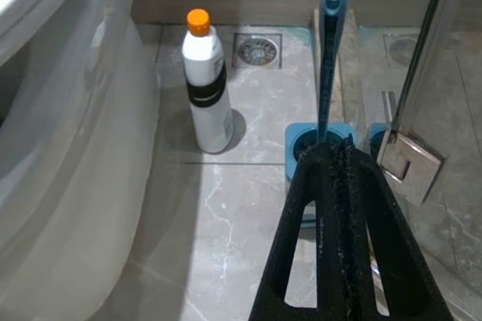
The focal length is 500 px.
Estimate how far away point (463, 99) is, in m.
0.420
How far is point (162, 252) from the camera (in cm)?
75.2
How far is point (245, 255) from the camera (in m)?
0.756
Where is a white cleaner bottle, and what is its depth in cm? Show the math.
Location: (203, 47)
Edges: (187, 83), (225, 78)
Apparent span = sqrt((225 - 187)**2 + (83 - 78)**2) = 38 px
Actual span ~ 5.5 cm
Depth = focal length * actual span / apparent span = 500 * 5.5 / 38 = 72.4 cm
